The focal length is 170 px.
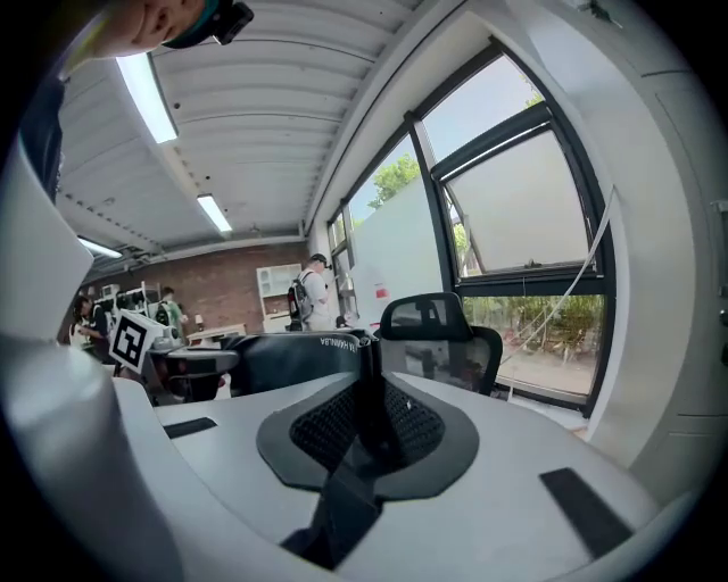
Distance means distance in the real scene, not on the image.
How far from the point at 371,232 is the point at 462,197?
1.168 m

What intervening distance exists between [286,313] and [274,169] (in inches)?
116.35

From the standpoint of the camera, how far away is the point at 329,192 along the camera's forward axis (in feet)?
7.324

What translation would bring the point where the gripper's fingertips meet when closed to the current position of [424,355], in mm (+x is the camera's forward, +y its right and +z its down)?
(489, 208, 185)

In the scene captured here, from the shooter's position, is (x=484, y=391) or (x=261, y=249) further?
(x=261, y=249)

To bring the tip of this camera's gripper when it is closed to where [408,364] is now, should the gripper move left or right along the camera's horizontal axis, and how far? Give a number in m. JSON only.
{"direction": "right", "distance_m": 0.158}

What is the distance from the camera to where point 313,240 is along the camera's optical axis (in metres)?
3.499

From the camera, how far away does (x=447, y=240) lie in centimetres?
106.0

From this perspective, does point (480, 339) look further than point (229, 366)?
Yes

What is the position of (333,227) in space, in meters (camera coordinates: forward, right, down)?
(3.252, -0.729, -1.258)

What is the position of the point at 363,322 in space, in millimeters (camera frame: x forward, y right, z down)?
(1243, -52, 231)

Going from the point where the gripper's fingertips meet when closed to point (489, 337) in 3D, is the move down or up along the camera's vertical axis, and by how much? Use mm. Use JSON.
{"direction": "down", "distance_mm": 94}

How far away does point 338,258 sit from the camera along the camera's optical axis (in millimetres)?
3250

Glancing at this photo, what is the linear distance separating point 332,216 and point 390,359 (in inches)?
122.55

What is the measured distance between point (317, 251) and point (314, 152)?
1.858 m

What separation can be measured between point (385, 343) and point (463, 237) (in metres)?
0.963

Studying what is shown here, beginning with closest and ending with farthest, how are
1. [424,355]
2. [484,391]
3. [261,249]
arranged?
[484,391] < [424,355] < [261,249]

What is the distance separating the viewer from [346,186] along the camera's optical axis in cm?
218.2

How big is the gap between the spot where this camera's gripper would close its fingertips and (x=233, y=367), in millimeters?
220

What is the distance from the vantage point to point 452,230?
1055mm

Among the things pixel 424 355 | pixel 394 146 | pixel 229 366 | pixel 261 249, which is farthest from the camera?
pixel 261 249

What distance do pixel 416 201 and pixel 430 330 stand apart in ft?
3.801

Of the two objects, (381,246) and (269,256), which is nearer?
(381,246)

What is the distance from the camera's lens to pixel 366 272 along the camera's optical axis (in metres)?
1.187

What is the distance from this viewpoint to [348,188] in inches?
87.43

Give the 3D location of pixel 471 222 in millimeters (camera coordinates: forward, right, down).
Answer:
(1064, 715, -488)

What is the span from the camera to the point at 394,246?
5.522 ft
